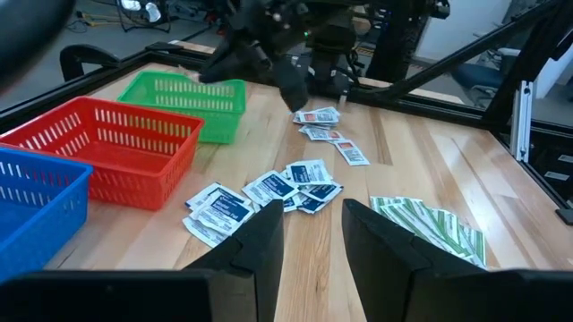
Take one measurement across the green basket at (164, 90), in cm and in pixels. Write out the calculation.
Physical size ≈ 15.2 cm
Edges: (117, 100), (243, 113)
Size in the image = sqrt((243 - 117)^2 + (113 - 100)^2) = 127 px
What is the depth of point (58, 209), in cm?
21.3
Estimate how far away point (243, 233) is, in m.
0.076
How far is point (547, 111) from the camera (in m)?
3.113
